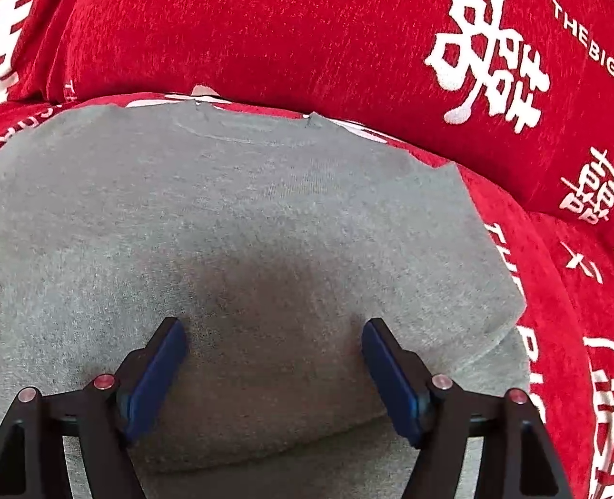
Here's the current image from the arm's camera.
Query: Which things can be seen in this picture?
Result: There is a grey cloth garment, red fabric with white writing, and a pair of gripper jaws.
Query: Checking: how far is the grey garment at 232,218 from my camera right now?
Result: 0.167 metres.
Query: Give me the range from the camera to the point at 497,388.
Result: 0.119 metres.
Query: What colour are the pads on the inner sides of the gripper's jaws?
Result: The pads are dark blue.
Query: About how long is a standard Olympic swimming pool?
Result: An Olympic swimming pool is 50 metres long.
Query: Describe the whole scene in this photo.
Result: A piece of grey fabric that looks like a garment is spread out over soft red material with white lettering and characters. Two dark gripper jaws with blue pads reach in from the bottom of the view.
